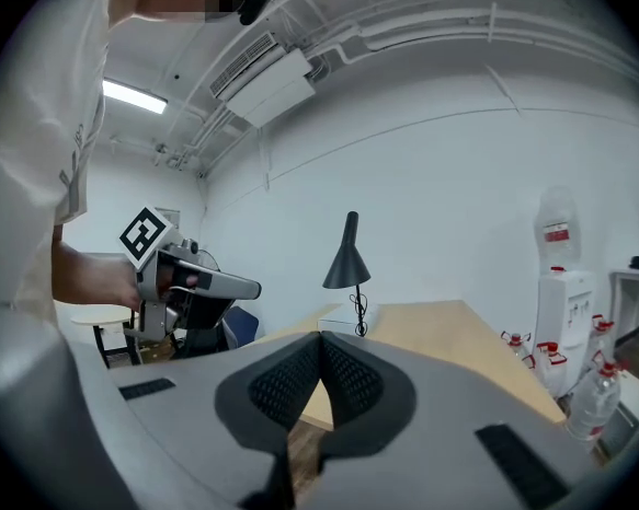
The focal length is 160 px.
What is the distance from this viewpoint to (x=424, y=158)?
99.4 cm

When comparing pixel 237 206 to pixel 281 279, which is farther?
pixel 237 206

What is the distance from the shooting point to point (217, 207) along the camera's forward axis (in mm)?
2476

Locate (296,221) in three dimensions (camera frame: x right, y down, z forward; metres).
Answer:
(-0.226, -0.327, 1.590)

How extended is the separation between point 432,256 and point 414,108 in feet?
4.09

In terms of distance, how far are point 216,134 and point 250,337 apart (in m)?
2.70

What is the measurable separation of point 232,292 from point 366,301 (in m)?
1.18

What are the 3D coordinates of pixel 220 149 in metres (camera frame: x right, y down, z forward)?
(-1.679, -1.780, 2.285)

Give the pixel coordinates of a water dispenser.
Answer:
(558,293)

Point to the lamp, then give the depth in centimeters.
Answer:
(349, 262), 45.1 centimeters

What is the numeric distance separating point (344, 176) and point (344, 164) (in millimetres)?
118

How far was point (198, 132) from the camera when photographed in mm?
1747

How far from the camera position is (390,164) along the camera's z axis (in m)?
1.13

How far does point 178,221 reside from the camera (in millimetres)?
2330

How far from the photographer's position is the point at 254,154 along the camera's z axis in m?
2.00

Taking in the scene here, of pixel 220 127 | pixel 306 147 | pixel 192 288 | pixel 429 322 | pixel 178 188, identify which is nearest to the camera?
pixel 192 288

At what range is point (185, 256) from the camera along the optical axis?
185 mm

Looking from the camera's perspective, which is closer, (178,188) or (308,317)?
(308,317)

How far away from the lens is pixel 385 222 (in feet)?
3.82
